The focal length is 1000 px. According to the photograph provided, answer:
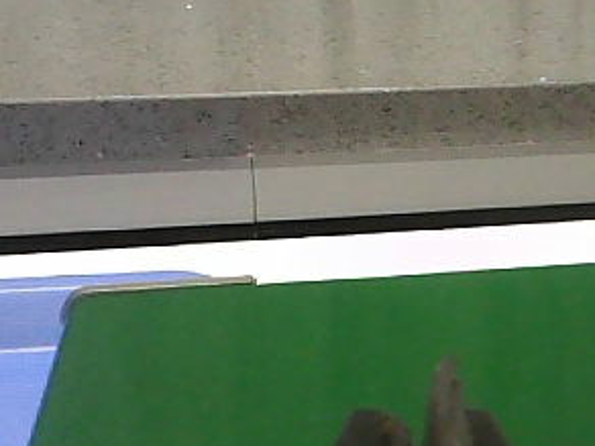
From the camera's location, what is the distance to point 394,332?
40.5cm

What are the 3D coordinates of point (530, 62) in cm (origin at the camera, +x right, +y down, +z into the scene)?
(14.7, -10.2, 62.2)

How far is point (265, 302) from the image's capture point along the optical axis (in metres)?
0.430

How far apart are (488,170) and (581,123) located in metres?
0.064

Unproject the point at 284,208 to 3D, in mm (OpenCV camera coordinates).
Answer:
(-8, -9, 614)

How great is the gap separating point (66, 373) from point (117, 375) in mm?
19

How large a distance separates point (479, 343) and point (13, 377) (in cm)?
23.2

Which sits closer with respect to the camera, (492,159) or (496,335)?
(496,335)

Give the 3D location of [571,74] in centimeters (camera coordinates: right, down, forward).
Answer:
(16.8, -9.2, 60.0)

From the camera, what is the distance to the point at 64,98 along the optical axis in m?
0.574

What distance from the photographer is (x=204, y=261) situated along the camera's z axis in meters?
0.590

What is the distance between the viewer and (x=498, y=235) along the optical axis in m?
0.606

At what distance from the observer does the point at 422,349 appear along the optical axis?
39.3 cm

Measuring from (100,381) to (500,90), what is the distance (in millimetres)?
307

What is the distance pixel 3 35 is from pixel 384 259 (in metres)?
0.297

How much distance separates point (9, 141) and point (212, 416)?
0.275 meters

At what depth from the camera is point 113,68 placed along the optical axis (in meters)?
0.620

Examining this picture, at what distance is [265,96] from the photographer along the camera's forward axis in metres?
0.576

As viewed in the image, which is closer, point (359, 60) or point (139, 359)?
point (139, 359)

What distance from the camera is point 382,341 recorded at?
40.0 centimetres
